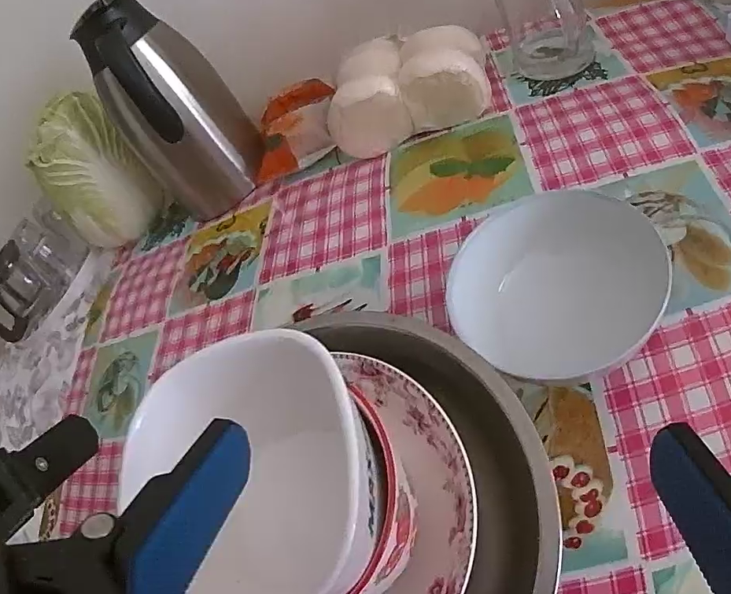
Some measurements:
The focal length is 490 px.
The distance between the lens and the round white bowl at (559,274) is 9.8 in.
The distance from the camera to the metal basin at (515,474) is 6.9 in.
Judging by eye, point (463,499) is 7.2 in from the camera.
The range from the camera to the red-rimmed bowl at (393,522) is 6.0 in.
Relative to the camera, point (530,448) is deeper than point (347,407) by 1.0 in.
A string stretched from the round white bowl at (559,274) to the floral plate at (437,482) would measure 5.1 in.
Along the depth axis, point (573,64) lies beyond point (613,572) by 8.0 in.
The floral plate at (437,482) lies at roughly 8.1 in from the camera.
